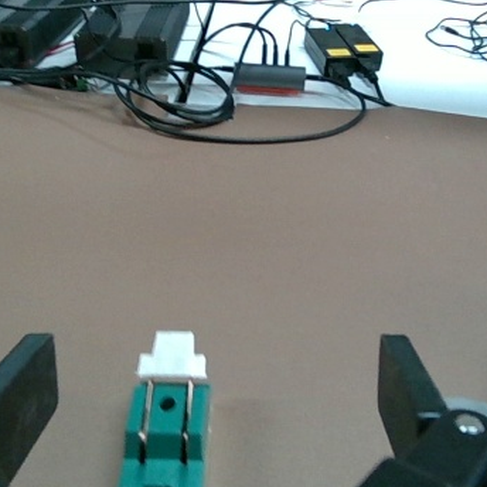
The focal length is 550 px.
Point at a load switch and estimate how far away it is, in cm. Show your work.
Pixel: (167, 421)
Edges: (128, 412), (208, 418)
Size in the image = √((208 - 128)² + (418 - 412)²) = 80 px
Real size ≈ 4.3 cm
Depth = focal length × real size / size in the image = 550 × 4.3 / 80 = 29.6 cm
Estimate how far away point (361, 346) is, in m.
0.390
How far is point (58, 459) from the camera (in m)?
0.314
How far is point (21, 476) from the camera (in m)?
0.305
